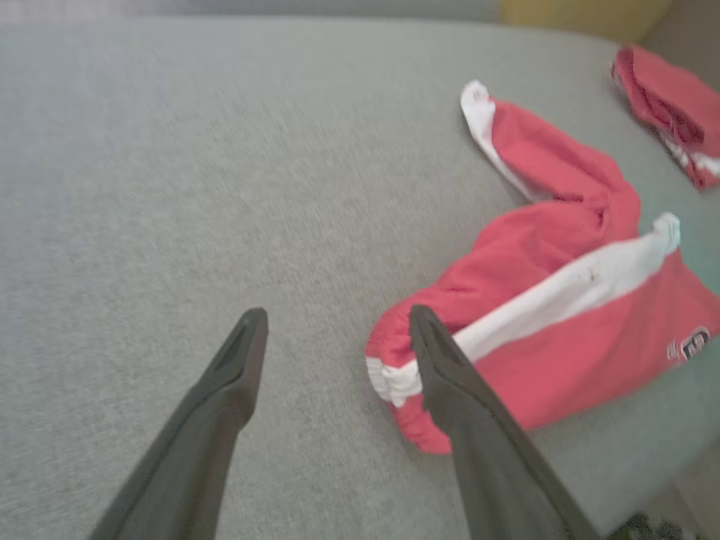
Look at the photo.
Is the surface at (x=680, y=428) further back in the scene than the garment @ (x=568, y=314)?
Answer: yep
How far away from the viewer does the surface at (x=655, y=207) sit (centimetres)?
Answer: around 34.3 cm
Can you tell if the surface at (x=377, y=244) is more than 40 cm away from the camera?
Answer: nope
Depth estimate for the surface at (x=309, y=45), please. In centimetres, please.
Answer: around 32.6 cm
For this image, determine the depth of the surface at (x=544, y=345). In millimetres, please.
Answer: around 181 mm
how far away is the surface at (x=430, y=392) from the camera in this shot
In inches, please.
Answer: around 3.3 in
